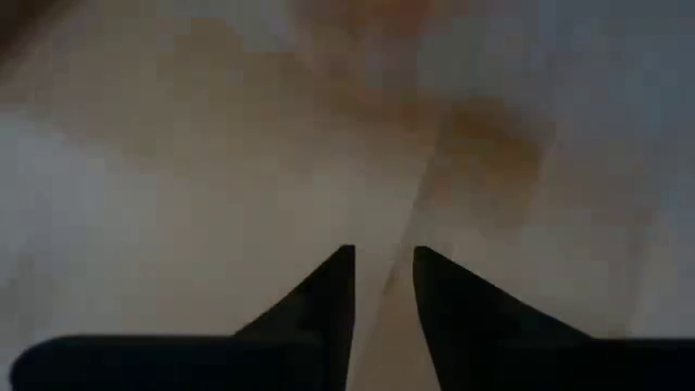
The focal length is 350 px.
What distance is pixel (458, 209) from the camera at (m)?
Somewhere near 0.154 metres.
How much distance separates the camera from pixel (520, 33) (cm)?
That's 17.8 centimetres.
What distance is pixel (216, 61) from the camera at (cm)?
Somewhere near 19.5 centimetres.
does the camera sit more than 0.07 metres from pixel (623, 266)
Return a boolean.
True
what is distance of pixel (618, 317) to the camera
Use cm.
13.4 centimetres or so.
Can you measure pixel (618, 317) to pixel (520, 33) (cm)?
Just about 13.9 centimetres.
